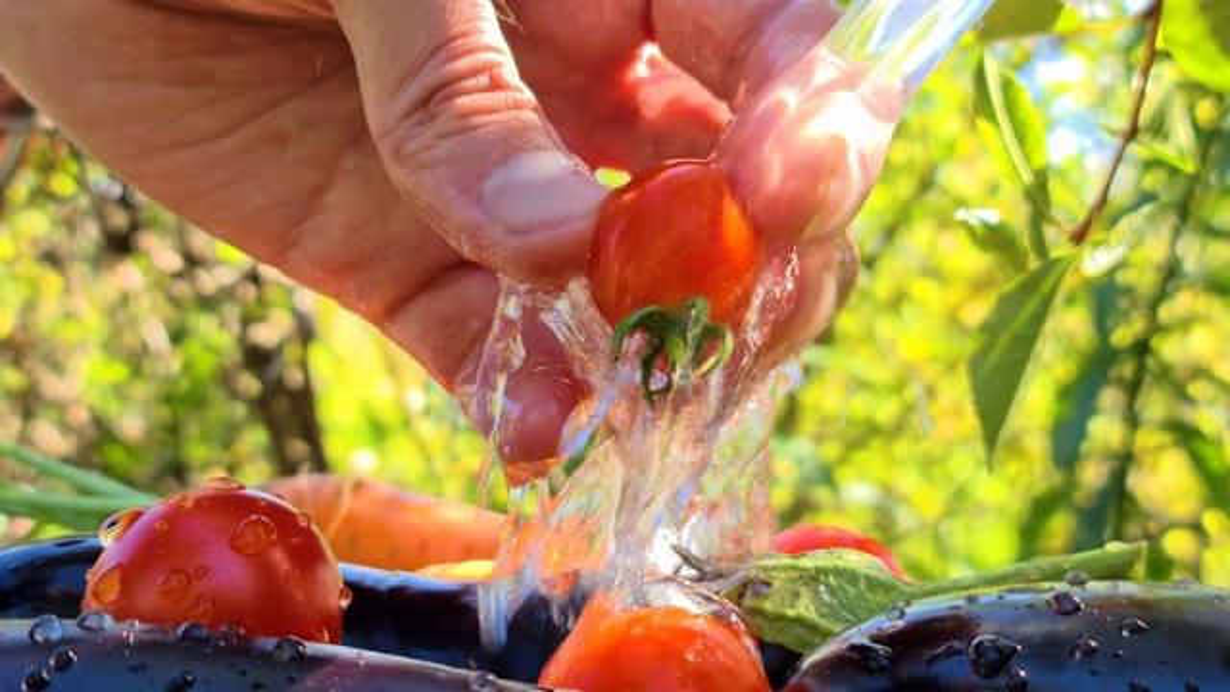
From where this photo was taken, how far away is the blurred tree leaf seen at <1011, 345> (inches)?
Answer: 18.5 inches.
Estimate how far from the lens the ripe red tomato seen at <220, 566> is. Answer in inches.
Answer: 13.5 inches.
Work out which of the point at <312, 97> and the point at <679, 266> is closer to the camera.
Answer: The point at <679, 266>.
